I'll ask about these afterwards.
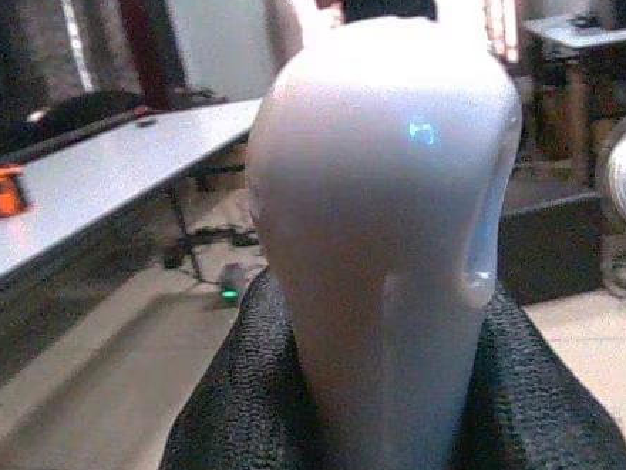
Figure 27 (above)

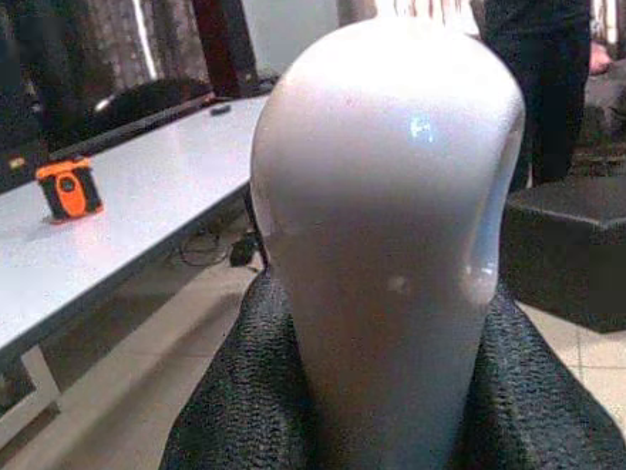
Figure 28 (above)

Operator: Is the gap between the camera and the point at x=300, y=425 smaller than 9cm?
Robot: yep
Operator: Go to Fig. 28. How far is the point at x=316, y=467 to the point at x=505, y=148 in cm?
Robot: 4.2cm
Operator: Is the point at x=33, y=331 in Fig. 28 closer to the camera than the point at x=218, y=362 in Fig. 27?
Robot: nope
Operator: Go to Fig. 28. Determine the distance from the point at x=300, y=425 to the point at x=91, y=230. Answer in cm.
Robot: 76.9cm
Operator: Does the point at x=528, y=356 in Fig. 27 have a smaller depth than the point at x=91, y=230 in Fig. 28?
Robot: yep
